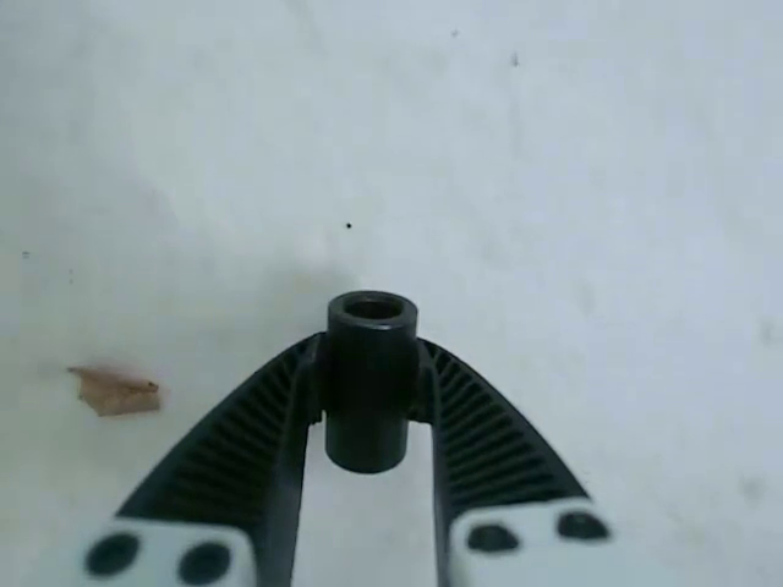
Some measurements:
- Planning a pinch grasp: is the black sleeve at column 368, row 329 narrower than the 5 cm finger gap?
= Yes
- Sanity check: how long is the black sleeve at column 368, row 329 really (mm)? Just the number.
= 43
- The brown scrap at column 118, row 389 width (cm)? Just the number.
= 1.3
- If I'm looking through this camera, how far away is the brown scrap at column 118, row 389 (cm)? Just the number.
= 15.8
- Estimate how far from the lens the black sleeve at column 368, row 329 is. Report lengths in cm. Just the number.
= 11.7
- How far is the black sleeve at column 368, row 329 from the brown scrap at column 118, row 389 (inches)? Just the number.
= 3.4
